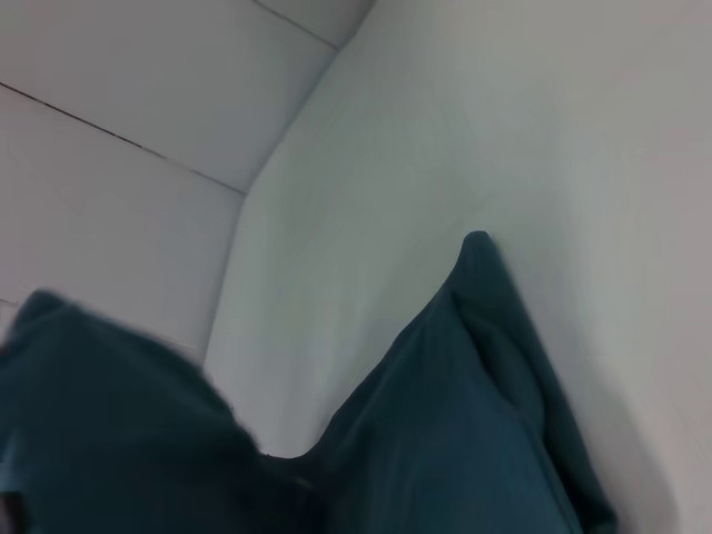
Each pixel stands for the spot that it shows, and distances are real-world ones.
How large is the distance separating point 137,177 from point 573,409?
3.398 ft

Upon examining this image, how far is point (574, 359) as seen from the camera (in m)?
0.332

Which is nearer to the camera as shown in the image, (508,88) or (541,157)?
(541,157)

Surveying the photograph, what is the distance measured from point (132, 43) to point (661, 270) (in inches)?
37.77

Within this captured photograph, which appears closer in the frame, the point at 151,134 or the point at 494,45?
the point at 494,45

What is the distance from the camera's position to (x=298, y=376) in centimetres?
67.2

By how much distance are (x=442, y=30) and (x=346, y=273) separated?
26.5 centimetres

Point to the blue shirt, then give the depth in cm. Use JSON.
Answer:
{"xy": [466, 424], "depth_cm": 37.7}

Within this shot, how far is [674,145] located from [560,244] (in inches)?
3.07

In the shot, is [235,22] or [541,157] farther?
[235,22]

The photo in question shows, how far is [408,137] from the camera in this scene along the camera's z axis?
2.150 ft

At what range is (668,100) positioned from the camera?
34.6cm

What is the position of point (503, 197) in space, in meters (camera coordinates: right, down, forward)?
(0.094, -0.048, 0.452)

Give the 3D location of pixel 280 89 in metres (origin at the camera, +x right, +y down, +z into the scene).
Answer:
(-0.136, -0.298, 1.120)

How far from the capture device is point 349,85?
3.082 feet

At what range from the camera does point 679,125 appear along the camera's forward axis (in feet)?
1.087

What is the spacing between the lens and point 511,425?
1.123 feet

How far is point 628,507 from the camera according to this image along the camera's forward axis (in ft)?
0.894
